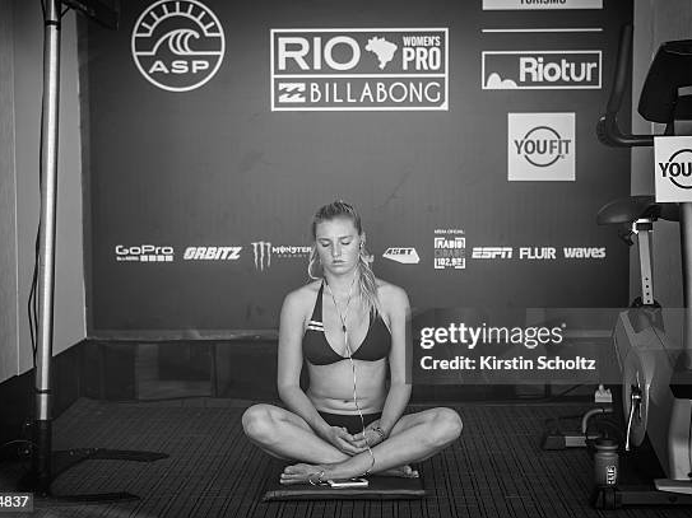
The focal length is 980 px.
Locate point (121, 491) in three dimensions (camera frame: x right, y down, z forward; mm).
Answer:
(-749, 779, 3267)

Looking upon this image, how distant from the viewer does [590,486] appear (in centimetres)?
337

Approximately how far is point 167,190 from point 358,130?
37.7 inches

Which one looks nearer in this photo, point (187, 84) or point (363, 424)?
point (363, 424)

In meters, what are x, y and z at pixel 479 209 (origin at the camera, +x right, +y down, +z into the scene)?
(0.63, -0.24, 4.66)

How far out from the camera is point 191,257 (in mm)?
4719

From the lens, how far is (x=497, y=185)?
4.65 meters

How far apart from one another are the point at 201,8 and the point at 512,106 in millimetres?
1533

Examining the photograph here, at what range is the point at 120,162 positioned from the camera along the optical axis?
4.67 metres

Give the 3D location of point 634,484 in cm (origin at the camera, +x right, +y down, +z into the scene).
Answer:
(96, 75, 326)

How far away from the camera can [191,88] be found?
183 inches

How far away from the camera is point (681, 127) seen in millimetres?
3241

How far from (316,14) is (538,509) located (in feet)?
8.33

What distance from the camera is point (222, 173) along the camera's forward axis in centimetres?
468

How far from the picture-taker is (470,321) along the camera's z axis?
15.6 feet

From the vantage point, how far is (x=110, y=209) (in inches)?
185

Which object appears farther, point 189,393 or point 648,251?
point 189,393

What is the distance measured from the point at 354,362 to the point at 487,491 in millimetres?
632

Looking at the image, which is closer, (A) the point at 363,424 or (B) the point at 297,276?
(A) the point at 363,424

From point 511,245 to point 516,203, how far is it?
201 mm

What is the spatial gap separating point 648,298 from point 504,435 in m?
0.96
